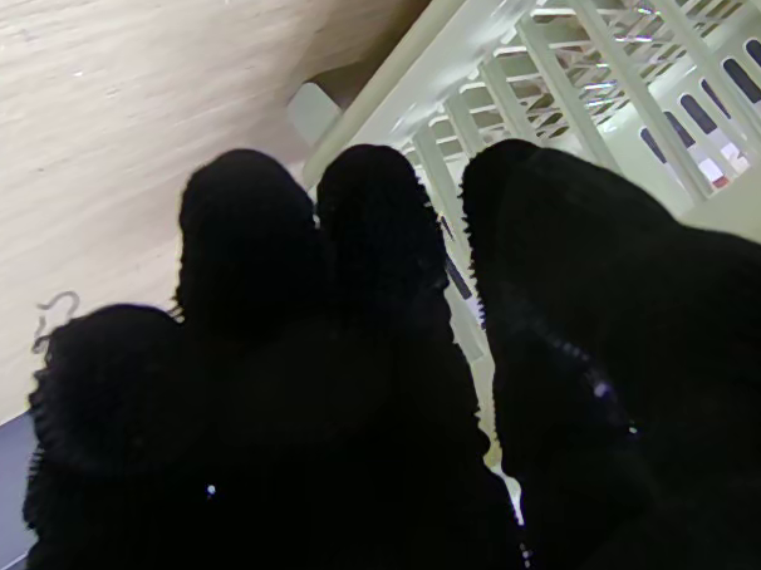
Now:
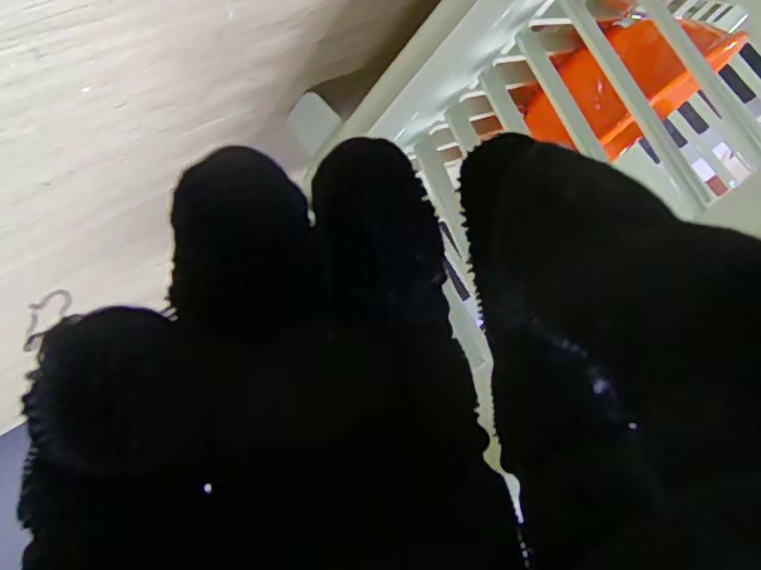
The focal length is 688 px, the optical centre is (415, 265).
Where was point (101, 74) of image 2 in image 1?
[94, 58]
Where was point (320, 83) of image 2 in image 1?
[319, 74]
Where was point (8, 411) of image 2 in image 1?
[8, 400]
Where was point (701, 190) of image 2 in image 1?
[705, 186]
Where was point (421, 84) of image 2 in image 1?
[419, 73]
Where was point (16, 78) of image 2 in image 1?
[7, 60]
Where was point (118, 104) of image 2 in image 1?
[112, 90]
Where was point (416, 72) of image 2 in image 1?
[415, 60]
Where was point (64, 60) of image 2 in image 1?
[56, 43]
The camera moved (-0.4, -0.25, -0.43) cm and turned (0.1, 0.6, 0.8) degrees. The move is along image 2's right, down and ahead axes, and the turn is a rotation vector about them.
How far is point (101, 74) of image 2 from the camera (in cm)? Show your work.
In image 1: (94, 58)
Lens distortion: small
Without the rotation = (94, 58) rotated by (-0.1, -0.6, -0.8) degrees = (82, 63)
Shift in x = 82 - 101 = -19 px
Pixels from centre = 82 - 415 = -333 px
Depth = (focal length · move right - pixels from centre · move ahead) / shift = (688 · (-0.4) - (-333) · (-0.43)) / (-19) = (-275.2 - 143.19) / (-19) = -418.39 / (-19) = 22.0 cm
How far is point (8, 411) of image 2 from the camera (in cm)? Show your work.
In image 1: (8, 400)
Lens distortion: small
Without the rotation = (8, 400) rotated by (-0.1, -0.6, -0.8) degrees = (0, 408)
Shift in x = 0 - 8 = -8 px, too small to triangulate
Depth ≈ 44.5 cm
